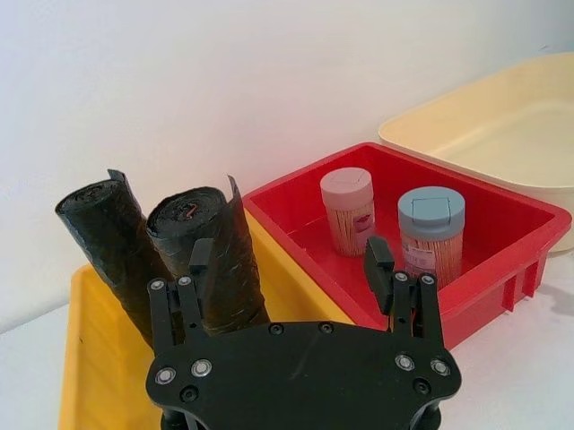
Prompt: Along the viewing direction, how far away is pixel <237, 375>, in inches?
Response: About 3.9 inches

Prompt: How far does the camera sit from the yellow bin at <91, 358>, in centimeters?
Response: About 26.4 centimeters

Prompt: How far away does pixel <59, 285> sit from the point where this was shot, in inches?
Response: About 16.9 inches

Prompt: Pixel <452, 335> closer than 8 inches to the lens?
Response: Nope

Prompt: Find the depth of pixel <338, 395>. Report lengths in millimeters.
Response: About 93 millimeters

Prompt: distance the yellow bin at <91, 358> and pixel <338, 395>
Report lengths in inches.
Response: About 9.5 inches

